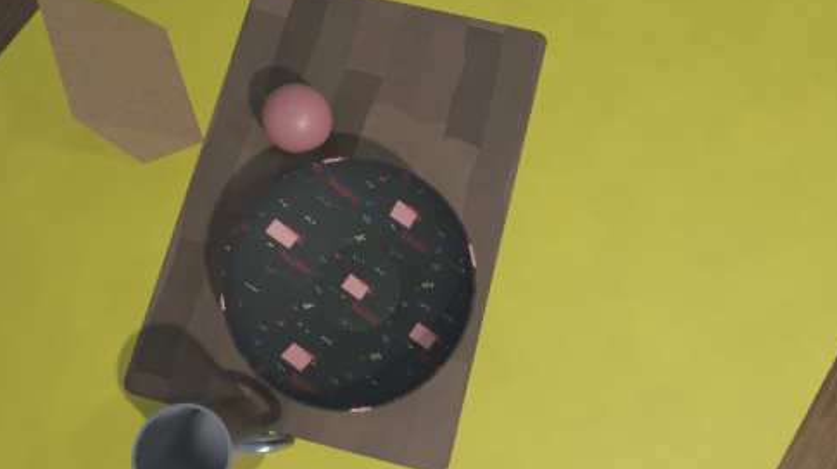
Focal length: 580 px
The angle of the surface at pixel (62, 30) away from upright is 29°.
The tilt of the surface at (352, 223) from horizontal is 28°.
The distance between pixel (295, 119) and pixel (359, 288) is 17 centimeters.
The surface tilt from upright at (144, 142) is 0°.
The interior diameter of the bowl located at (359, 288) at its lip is 22 centimeters.
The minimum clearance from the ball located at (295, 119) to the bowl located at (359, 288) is 3 centimeters.
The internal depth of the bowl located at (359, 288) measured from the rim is 5 centimeters.
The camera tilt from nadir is 12°.
